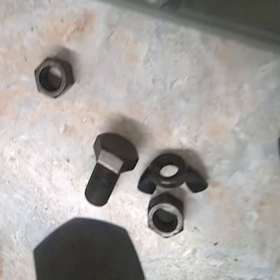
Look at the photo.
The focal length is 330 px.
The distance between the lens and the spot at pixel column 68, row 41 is 194 mm.
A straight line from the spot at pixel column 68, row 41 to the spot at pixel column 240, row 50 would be 97 mm long.
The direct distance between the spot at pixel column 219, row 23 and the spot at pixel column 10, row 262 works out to 209 mm.
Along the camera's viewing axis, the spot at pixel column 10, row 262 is 243 mm out.
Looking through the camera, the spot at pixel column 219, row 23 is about 177 mm away.
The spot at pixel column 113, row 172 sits 193 mm from the camera.
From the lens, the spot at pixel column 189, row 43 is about 184 mm away.
